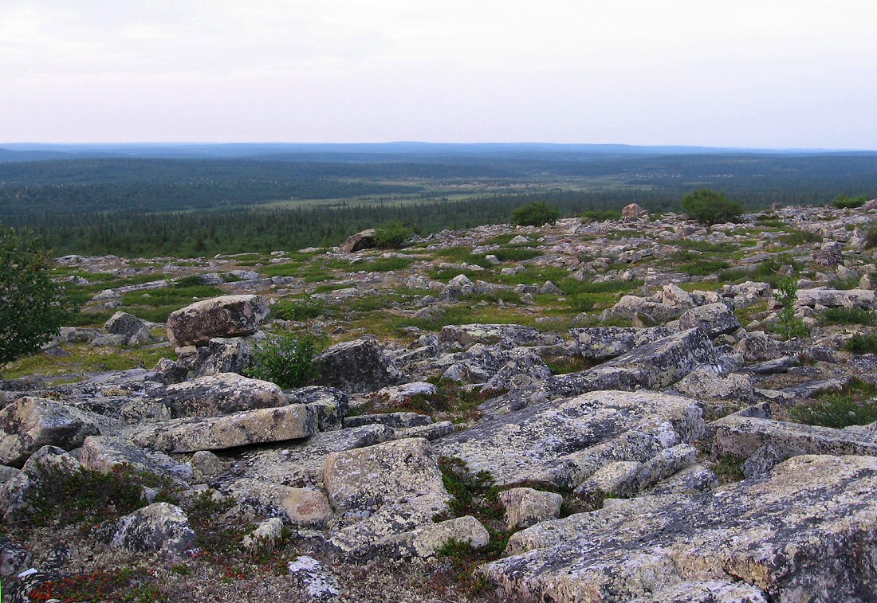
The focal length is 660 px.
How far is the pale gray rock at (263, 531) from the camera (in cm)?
567.2
